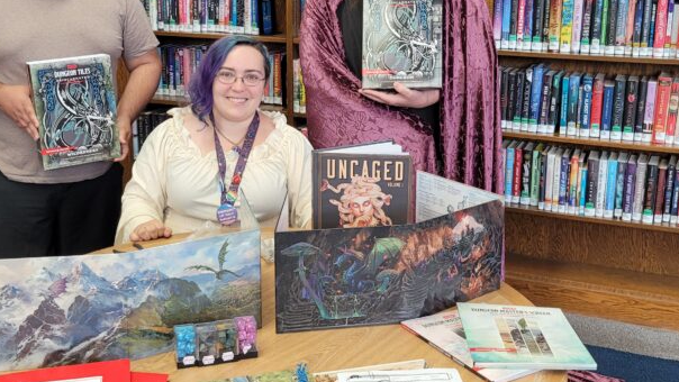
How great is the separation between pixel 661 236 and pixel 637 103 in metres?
0.68

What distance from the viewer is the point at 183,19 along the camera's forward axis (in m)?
3.97

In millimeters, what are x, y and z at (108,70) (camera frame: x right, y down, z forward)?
(-720, -377, 2497)

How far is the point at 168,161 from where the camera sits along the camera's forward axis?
7.76 ft

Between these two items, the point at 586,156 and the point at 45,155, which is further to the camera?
the point at 586,156

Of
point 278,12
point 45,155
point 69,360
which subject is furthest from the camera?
point 278,12

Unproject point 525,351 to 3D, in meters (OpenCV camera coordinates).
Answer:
(0.38, 0.32, 1.69)

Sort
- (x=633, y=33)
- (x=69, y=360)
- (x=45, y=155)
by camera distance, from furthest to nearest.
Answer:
1. (x=633, y=33)
2. (x=45, y=155)
3. (x=69, y=360)

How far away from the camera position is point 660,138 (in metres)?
3.32

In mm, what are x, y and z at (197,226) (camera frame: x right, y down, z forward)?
(-416, 103, 2368)

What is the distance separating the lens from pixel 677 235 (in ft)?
11.9

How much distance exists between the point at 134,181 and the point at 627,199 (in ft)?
6.81

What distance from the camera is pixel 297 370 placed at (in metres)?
1.61

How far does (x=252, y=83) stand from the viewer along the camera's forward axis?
7.60ft

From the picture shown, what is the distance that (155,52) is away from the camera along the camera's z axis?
9.48 feet

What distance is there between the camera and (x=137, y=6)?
2791mm

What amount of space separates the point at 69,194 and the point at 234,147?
2.25ft

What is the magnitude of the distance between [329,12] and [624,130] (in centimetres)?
135

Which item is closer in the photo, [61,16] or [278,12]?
[61,16]

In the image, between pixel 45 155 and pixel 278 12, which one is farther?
pixel 278 12

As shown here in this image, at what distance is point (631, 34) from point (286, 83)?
1543 mm

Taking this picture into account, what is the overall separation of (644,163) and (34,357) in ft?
8.50

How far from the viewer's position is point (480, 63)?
277 centimetres
